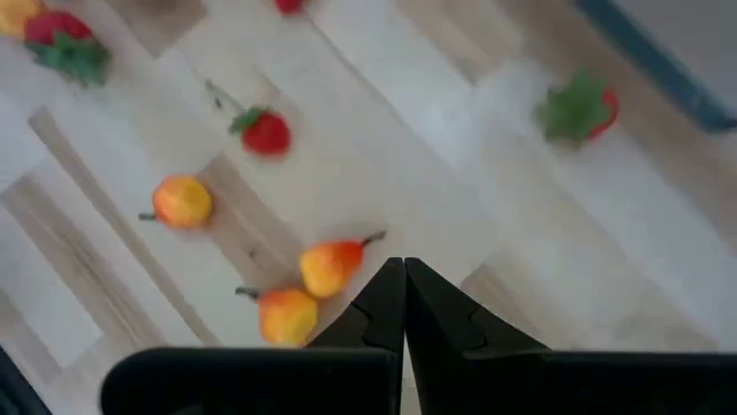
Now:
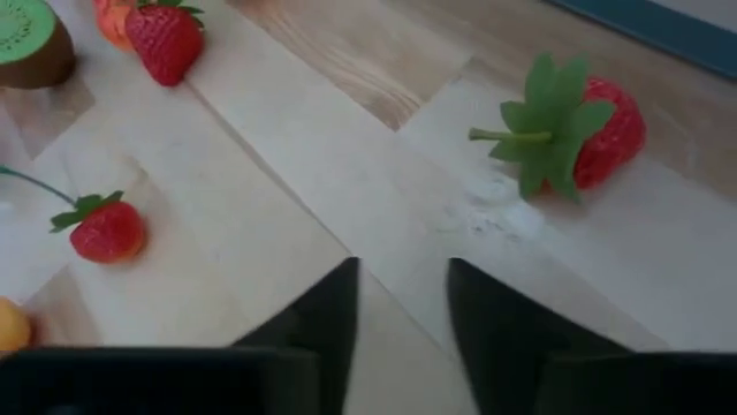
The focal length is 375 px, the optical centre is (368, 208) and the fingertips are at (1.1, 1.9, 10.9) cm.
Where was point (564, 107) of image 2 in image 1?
[589, 102]
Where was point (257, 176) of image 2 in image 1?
[374, 104]
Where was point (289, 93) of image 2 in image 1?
[395, 41]
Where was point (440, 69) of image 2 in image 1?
[505, 45]
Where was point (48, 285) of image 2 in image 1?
[209, 166]
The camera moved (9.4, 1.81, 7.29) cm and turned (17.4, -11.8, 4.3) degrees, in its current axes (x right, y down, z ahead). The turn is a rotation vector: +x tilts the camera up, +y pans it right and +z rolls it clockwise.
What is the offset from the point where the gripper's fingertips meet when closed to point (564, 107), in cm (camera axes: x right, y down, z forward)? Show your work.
Same point in image 1: (589, 102)
Lens distortion: small
Corrected for the turn = (589, 102) rotated by (-17.4, 11.8, -4.3) degrees = (689, 191)
Disparity in x = 689 − 564 = 125 px
Pixels from centre = 689 − 368 = 321 px
Depth = (focal length × move right − pixels from centre × move ahead) / disparity = (375 × 9.4 − 321 × 7.29) / 125 = (3525 − 2340.09) / 125 = 1184.91 / 125 = 9.5 cm
Right of the camera = (x − centre x) × depth / focal length = (564 − 368) × 9.5 / 375 = 5.0 cm
Down from the camera = (y − centre y) × depth / focal length = (107 − 208) × 9.5 / 375 = -2.6 cm
Offset = (right, down, depth) − fingertips = (5.0, -2.6, 9.5) − (1.1, 1.9, 10.9) = (3.9, -4.5, -1.4) cm
Between the fingers? no
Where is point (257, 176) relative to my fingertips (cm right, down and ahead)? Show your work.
Same point in image 1: (374, 104)
Lens distortion: small
Corrected for the turn = (374, 104) rotated by (-17.4, 11.8, -4.3) degrees = (448, 217)
Disparity in x = 448 − 257 = 191 px
Pixels from centre = 448 − 368 = 80 px
Depth = (focal length × move right − pixels from centre × move ahead) / disparity = (375 × 9.4 − 80 × 7.29) / 191 = (3525 − 583.2) / 191 = 2941.8 / 191 = 15.4 cm
Right of the camera = (x − centre x) × depth / focal length = (257 − 368) × 15.4 / 375 = -4.6 cm
Down from the camera = (y − centre y) × depth / focal length = (176 − 208) × 15.4 / 375 = -1.3 cm
Offset = (right, down, depth) − fingertips = (-4.6, -1.3, 15.4) − (1.1, 1.9, 10.9) = (-5.7, -3.2, 4.5) cm
Between the fingers? no
